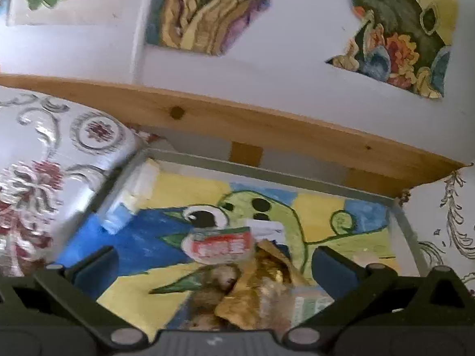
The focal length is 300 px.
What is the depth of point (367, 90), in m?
0.443
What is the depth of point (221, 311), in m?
0.213
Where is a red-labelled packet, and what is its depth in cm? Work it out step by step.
Pixel: (207, 246)
Edge pixels: (182, 248), (254, 244)
Span in pixels = √((254 - 182)² + (248 - 244)²) = 72 px
Real span ≈ 7.3 cm
Distance = focal length × real span / span in pixels = 300 × 7.3 / 72 = 30.4 cm
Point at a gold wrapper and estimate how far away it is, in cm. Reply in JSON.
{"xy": [241, 306], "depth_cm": 21.8}
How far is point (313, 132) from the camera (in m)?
0.410
